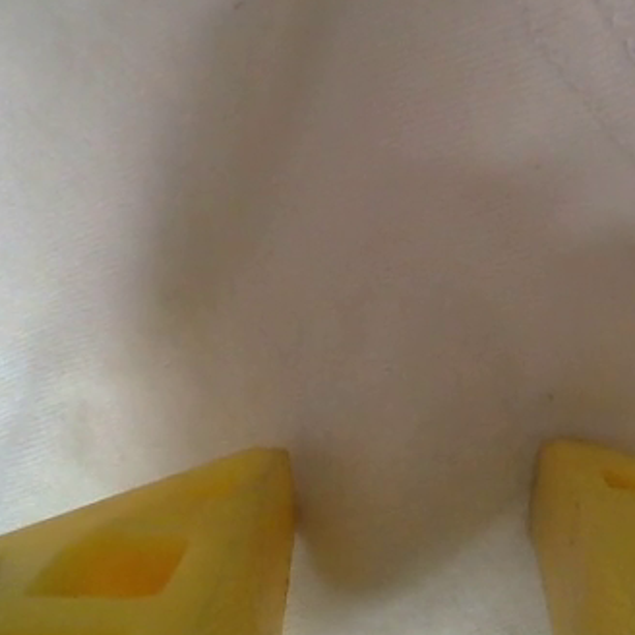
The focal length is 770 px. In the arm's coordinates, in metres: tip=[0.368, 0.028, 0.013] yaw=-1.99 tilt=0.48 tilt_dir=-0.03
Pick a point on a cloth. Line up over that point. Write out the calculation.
Cloth: at (401, 107)
Going straight down, the gripper lands at: (419, 478)
Gap right in the picture ~ -0.001 m
Gap up in the picture ~ 0.046 m
Picture right, in the arm's axes = (cos(yaw), sin(yaw)) = (cos(-1.99), sin(-1.99)) = (-0.407, -0.913)
Picture up, in the arm's axes = (-sin(yaw), cos(yaw)) = (0.913, -0.407)
Move = gap right * picture right + gap up * picture up = -0.001 * (-0.407, -0.913) + 0.046 * (0.913, -0.407) = (0.042, -0.018) m
Goal = tip + move = (0.368, 0.028) + (0.042, -0.018) = (0.410, 0.010) m
Distance to move = sqrt(0.042**2 + (-0.018)**2) = 0.046 m
Lined up before the move (within 0.02 m)? 0.046 >= 0.02, so no
